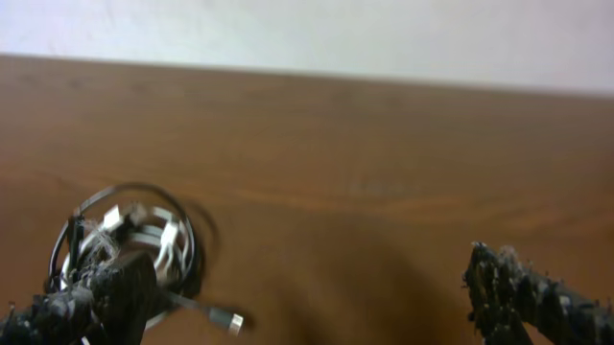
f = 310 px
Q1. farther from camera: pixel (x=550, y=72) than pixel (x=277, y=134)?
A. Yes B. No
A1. A.

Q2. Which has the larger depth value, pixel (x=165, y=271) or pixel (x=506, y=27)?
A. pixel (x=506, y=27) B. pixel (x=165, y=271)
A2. A.

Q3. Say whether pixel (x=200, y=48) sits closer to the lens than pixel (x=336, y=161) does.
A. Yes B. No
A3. B.

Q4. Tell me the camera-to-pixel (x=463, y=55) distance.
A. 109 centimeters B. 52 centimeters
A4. B.

